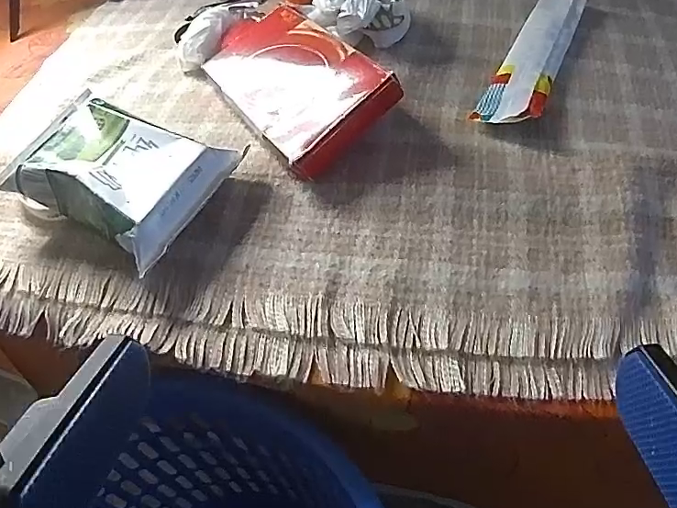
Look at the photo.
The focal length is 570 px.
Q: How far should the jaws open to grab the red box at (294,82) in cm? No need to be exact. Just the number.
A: 7
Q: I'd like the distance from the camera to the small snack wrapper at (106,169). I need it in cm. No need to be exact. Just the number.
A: 29
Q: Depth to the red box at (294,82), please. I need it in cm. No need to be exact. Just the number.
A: 33
